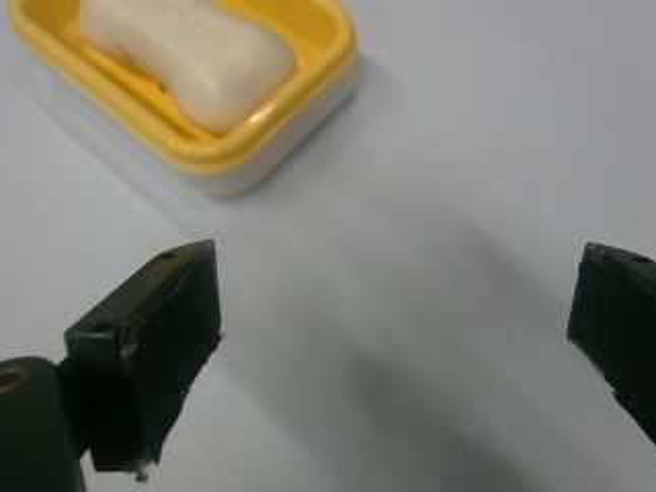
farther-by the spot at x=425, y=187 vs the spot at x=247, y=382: 28 millimetres.
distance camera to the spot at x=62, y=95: 213 millimetres.
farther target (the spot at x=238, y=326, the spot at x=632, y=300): The spot at x=238, y=326.
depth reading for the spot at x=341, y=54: 173 millimetres.
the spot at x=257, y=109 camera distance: 166 millimetres.
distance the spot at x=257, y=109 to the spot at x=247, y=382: 100 millimetres.
